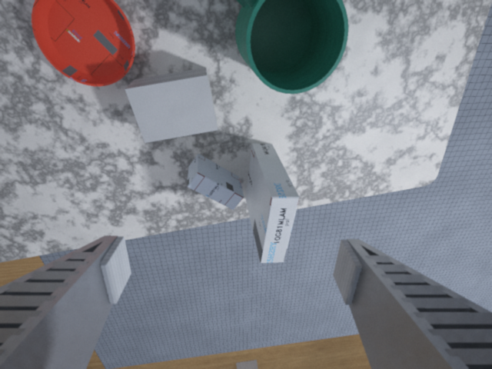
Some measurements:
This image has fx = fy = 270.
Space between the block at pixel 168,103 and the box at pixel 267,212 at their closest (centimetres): 5
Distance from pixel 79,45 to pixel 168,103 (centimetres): 9
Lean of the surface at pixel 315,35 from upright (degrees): 0
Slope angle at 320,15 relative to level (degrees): 90
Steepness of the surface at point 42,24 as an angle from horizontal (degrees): 64
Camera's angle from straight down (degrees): 33
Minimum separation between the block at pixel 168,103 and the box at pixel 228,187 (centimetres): 4
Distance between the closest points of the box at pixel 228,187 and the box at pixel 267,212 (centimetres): 1
